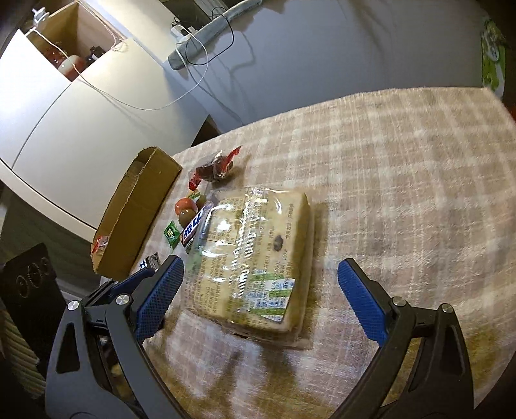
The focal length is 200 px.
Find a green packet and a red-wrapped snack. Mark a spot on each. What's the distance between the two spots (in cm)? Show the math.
Green packet: at (173, 234), depth ≈ 26.2 cm
Red-wrapped snack: at (212, 169), depth ≈ 23.9 cm
Difference across the image ≈ 10.8 cm
Depth difference = 26.2 - 23.9 = 2.3 cm
Straight-line distance = sqrt(difference across the image^2 + depth difference^2) = sqrt(10.8^2 + 2.3^2) = 11.0 cm
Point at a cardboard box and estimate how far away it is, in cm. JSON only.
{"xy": [137, 199], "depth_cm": 28.7}
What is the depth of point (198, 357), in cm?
14.5
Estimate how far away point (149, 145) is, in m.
0.574
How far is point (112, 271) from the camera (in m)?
0.260
